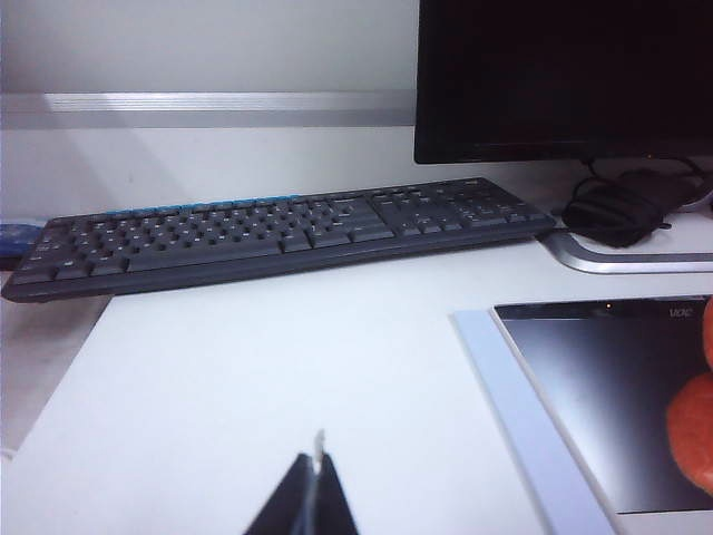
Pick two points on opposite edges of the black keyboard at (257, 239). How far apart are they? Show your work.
Real size ≈ 42.9 cm
Edges: (21, 263), (539, 211)
Size in pixels = √((539 - 21)² + (263 - 211)²) = 521 px
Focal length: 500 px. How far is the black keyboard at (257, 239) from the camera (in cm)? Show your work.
Depth = focal length × real size / size in pixels = 500 × 42.9 / 521 = 41.2 cm
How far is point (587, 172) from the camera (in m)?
0.554
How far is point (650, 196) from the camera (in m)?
0.471
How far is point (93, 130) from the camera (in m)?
0.510
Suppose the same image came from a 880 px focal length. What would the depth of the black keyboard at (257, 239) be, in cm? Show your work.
Depth = focal length × real size / size in pixels = 880 × 42.9 / 521 = 72.5 cm
